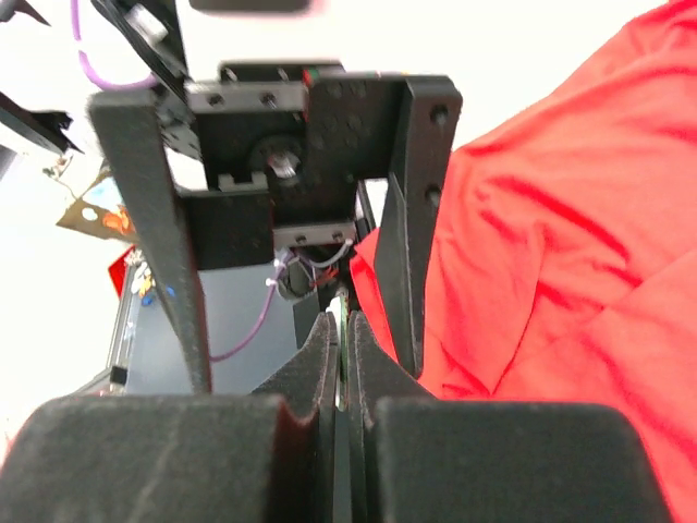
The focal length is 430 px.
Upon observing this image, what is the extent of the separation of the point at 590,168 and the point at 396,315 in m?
0.289

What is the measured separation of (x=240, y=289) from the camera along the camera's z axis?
623mm

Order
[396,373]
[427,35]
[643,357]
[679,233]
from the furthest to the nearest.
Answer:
[427,35] > [679,233] > [643,357] > [396,373]

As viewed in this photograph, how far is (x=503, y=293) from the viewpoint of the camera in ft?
1.208

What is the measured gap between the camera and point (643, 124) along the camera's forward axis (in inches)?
14.19

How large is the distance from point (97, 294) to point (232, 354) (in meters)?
2.141

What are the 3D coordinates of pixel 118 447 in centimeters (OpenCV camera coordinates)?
(-1.7, 1.4, 3.2)

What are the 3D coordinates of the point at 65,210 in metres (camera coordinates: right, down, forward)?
(-0.541, -0.106, 0.809)

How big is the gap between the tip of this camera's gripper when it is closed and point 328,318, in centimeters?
1.6

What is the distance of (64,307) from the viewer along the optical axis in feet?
7.089

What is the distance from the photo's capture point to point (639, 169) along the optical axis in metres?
0.351

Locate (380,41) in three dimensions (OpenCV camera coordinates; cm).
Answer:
(4.8, -34.0, 64.5)

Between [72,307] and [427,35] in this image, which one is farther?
[72,307]

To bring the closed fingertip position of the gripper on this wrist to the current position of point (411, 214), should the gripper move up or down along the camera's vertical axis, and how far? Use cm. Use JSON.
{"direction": "up", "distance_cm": 4.1}

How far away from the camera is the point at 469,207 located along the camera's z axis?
436 mm

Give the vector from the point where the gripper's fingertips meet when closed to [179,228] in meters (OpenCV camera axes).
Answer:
(-0.061, -0.033, 0.008)

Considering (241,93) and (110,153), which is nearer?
(110,153)

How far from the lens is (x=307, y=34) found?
16.6 cm

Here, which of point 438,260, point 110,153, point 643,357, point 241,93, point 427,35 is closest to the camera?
point 110,153

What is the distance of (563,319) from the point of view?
0.334 m

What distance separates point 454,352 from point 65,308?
7.775 feet

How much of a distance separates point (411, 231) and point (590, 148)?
0.297 metres

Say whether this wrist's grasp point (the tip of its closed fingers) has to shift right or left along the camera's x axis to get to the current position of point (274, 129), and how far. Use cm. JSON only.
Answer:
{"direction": "left", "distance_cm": 3.0}

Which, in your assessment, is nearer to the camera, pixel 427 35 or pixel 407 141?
pixel 407 141

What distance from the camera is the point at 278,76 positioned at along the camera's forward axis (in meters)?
0.168

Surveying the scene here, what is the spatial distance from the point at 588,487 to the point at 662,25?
0.507 meters

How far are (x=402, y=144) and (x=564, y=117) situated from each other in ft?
1.032
